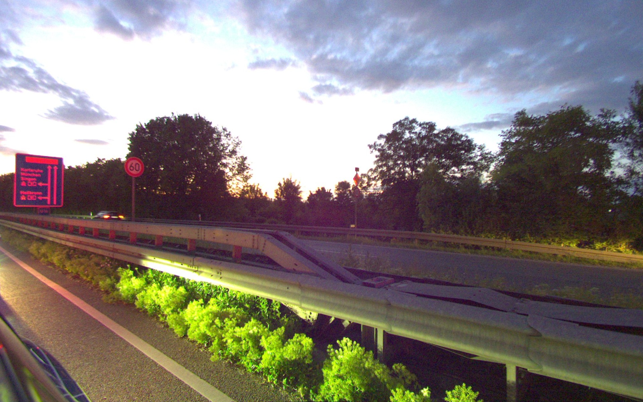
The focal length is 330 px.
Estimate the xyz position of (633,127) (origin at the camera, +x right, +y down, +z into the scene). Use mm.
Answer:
(11989, -2652, 12640)

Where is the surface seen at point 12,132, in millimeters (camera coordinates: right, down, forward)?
(-18888, -4090, 20791)

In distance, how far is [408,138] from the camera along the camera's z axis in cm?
3375

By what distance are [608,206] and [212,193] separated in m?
31.9

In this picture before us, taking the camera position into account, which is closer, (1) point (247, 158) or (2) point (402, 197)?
(2) point (402, 197)

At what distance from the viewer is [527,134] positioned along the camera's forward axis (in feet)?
47.5

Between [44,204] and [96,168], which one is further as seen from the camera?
[96,168]

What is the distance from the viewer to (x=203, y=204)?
37.1 m

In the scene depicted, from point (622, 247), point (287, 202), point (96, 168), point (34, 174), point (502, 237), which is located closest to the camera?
point (622, 247)

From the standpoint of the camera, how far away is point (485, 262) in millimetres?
10897

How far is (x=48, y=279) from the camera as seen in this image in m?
6.95

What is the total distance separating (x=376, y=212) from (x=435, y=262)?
24835 mm

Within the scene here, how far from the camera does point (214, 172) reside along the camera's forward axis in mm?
35422

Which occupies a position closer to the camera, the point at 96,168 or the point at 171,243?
the point at 171,243

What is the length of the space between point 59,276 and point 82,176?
65213 millimetres

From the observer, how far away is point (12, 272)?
7.79 metres

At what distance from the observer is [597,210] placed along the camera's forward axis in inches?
565

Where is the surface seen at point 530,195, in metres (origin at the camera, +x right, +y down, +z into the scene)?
(10.36, -0.22, 16.16)

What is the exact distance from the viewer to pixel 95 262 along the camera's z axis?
264 inches

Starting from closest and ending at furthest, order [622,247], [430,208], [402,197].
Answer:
1. [622,247]
2. [430,208]
3. [402,197]

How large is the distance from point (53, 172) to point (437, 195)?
24965mm

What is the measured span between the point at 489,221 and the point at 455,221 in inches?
67.5

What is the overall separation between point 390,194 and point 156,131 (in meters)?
26.1
